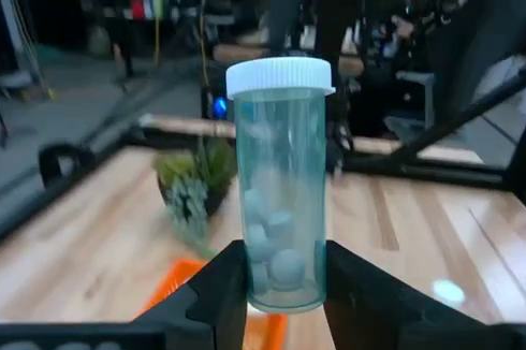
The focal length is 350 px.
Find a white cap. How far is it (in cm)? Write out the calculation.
Location: (290, 71)
Opposite edges: (226, 79), (331, 74)
Span in pixels = sqrt((331 - 226)**2 + (79 - 74)**2) = 105 px
True span ~ 2.5 cm
Depth = focal length * true span / span in pixels = 350 * 2.5 / 105 = 8.3 cm
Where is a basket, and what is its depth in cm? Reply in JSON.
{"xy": [183, 270], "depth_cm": 32.5}
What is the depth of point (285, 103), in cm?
8.0
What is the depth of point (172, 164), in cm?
46.2
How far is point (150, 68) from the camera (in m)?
4.218
